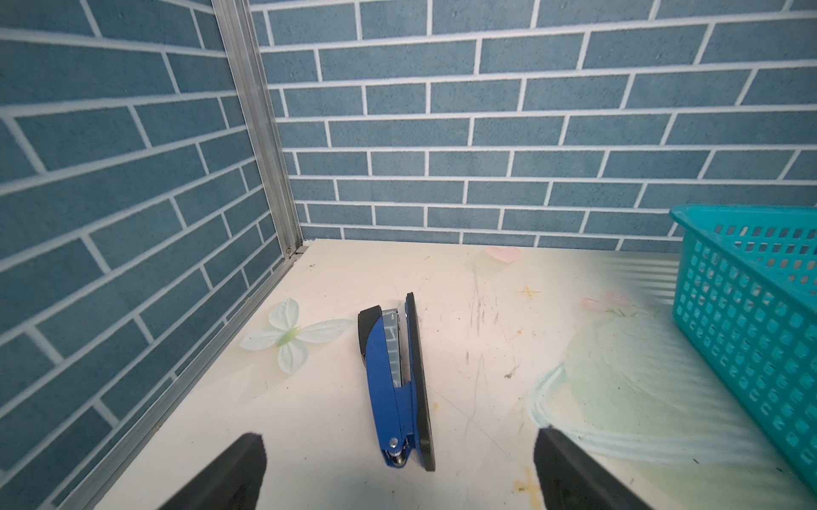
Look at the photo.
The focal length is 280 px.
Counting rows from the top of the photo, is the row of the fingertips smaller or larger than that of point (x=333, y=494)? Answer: smaller
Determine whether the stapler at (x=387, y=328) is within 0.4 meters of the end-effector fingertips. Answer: yes
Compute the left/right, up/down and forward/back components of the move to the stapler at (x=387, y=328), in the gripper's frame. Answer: left 0.012 meters; down 0.082 meters; forward 0.163 meters
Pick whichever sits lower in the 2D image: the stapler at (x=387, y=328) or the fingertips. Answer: the fingertips
